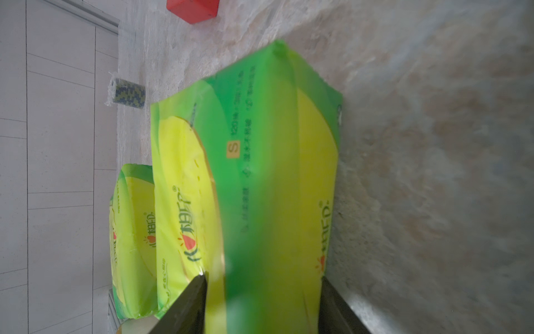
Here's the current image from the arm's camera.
To extend this photo's scene beyond the straight green pack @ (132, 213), continuing away from the gripper, should I add canvas on the left or right edge?
Left
With a left-right mirroring error, which side of the gripper would the straight green pack show up on in the camera image, left or right?
Right
If objects were handed over in order from the top of the image to the bottom, which of the small red block @ (184, 10) or the straight green pack would be handed over last?
The straight green pack
